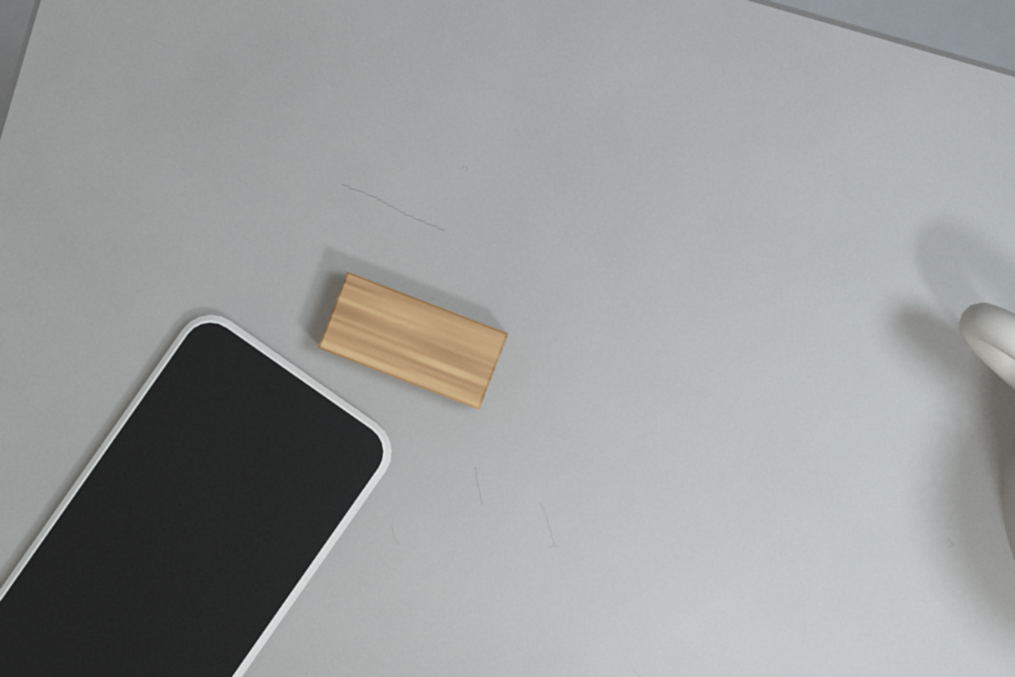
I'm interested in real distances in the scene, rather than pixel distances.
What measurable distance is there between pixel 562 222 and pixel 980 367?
0.403 ft

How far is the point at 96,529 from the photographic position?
719 mm

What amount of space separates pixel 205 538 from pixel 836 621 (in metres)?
0.176

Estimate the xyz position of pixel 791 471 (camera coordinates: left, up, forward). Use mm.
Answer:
(-79, -37, 727)

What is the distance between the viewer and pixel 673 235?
0.728 metres

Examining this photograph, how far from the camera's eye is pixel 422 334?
0.708 metres

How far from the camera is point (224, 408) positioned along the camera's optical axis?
719mm

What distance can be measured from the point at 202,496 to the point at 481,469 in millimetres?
77

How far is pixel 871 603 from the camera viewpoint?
0.727 metres

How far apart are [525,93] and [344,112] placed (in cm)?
5.1

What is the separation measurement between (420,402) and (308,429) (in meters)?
0.033

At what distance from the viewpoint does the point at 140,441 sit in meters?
0.719

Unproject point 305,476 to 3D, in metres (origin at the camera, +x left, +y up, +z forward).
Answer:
(0.055, -0.038, 0.719)

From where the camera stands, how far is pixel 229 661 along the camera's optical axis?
2.357 ft

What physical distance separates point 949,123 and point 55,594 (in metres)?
0.279

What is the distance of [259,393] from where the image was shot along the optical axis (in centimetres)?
71.9

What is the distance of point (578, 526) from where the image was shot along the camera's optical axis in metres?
0.727

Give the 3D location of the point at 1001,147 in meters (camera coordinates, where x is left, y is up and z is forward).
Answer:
(-0.137, 0.053, 0.729)
